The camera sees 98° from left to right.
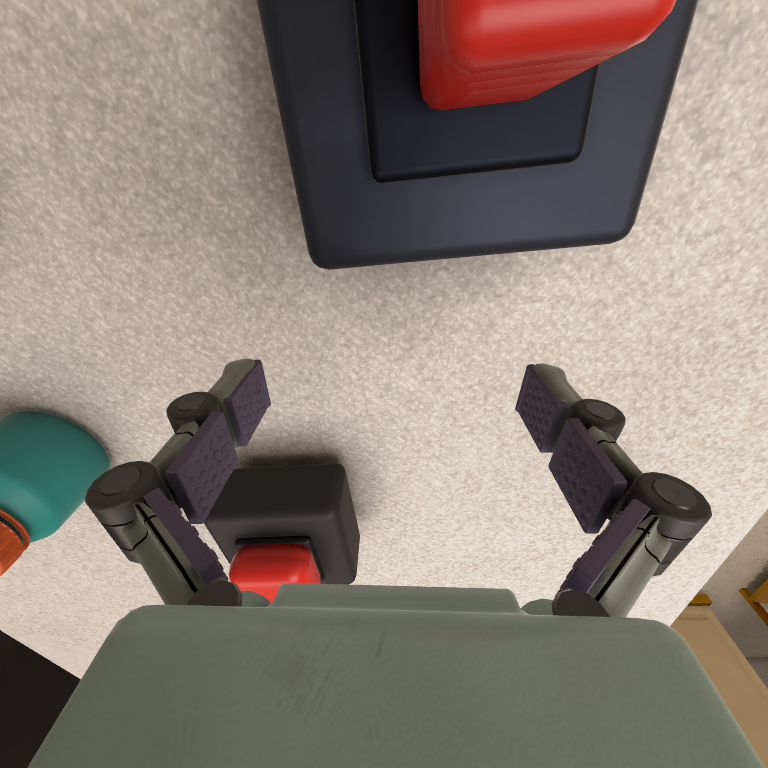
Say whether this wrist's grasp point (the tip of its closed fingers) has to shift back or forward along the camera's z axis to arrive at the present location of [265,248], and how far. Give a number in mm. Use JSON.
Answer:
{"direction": "forward", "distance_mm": 49}

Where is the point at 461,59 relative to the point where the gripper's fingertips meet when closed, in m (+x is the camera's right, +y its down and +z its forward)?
(0.009, -0.053, -0.085)

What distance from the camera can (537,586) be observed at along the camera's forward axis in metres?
0.38

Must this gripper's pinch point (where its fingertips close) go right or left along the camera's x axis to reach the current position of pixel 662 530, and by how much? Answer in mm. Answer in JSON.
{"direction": "right", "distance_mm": 61}

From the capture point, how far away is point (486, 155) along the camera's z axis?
0.11 m

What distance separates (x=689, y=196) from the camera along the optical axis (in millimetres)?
171

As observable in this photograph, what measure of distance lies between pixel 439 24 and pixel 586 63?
0.095 feet

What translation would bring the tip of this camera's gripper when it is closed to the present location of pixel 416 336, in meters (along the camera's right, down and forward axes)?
(0.017, -0.031, 0.077)

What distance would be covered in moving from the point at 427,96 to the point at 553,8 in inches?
1.91

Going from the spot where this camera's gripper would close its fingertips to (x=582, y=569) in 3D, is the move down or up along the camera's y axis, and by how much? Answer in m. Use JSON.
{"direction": "down", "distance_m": 0.036}

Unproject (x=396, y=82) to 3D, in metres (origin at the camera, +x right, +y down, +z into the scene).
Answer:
(0.004, -0.089, 0.098)

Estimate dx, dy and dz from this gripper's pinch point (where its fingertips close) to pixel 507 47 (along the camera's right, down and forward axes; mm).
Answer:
(16, -53, -87)

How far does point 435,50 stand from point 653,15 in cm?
3.4

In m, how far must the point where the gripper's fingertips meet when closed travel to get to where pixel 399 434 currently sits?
0.13

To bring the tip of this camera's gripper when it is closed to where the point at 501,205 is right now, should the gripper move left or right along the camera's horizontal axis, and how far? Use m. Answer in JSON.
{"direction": "right", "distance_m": 0.039}

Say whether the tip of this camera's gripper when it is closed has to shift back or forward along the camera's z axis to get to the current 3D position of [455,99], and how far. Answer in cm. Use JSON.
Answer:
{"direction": "back", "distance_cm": 5.7}

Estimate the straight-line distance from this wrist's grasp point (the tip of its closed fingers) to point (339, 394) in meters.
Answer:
0.11

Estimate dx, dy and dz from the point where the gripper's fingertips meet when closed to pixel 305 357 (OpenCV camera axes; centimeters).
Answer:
(-5.7, -1.8, 8.7)

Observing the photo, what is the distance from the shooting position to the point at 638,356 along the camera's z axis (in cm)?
22.1

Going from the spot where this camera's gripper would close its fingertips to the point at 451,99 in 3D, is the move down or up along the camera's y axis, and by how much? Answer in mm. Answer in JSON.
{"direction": "up", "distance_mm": 70}
